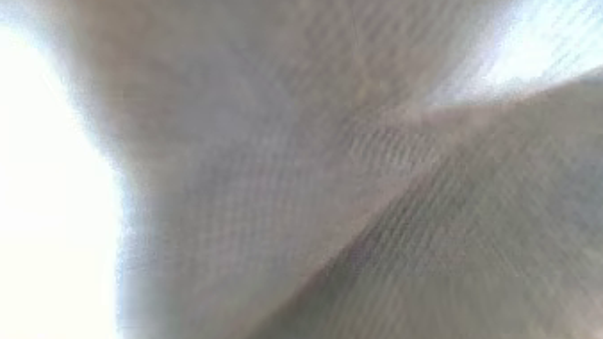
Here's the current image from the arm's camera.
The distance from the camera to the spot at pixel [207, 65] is 11 cm.
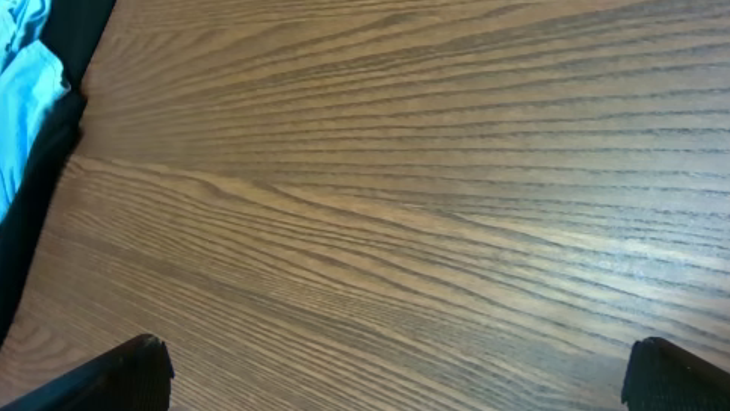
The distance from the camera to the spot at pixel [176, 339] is 37 cm.
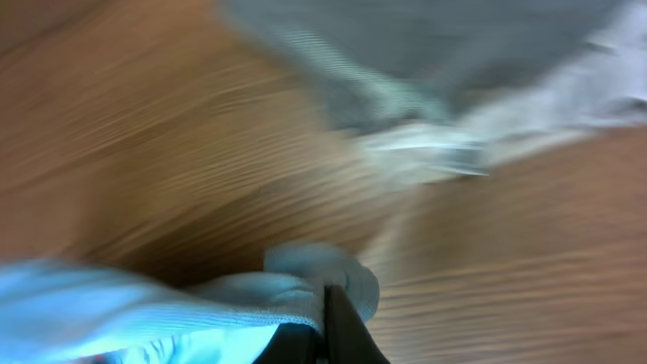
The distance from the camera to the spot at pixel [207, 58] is 34 cm.
